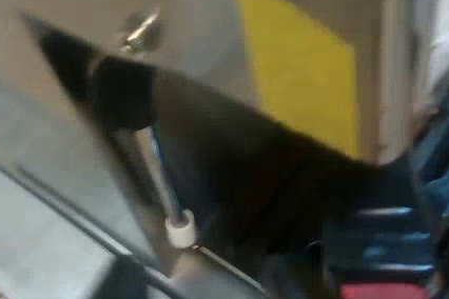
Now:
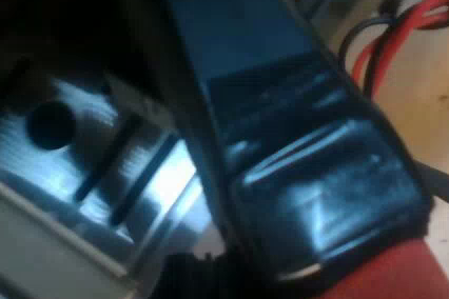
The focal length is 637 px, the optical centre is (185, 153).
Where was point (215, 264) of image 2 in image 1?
on the gripper
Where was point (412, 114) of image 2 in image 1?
out of view
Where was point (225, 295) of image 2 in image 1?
on the gripper
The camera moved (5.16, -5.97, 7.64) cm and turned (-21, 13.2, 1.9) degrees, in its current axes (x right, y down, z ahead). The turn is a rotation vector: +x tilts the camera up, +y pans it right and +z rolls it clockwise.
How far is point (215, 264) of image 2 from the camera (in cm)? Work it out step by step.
In image 1: it moves with the camera, so can't triangulate
Depth ≈ 10.8 cm
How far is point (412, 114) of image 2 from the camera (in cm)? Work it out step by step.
In image 1: out of view, so can't triangulate
Depth ≈ 29.0 cm
